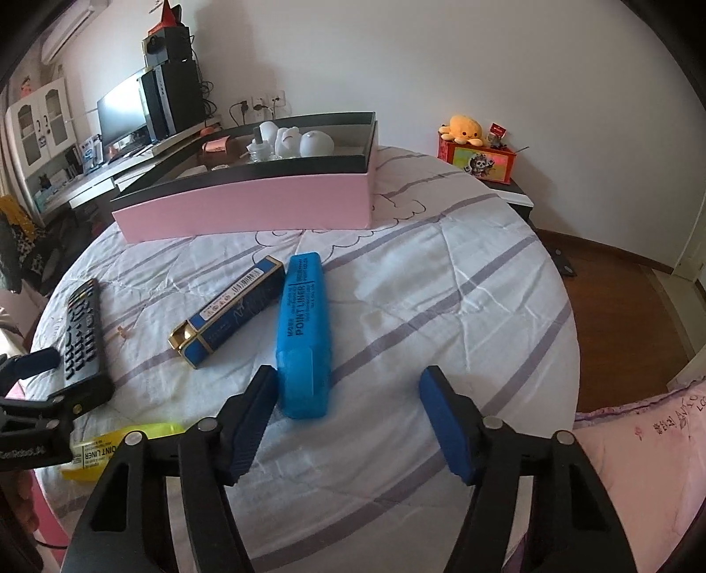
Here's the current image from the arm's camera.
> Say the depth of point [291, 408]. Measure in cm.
Looks like 10.1 cm.
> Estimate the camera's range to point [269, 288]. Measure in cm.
About 15.2 cm.
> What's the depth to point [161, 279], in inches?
Roughly 7.1 in from the viewpoint.
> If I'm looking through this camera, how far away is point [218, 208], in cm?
Its depth is about 19.8 cm.
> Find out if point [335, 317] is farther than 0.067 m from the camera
Yes
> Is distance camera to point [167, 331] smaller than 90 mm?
No
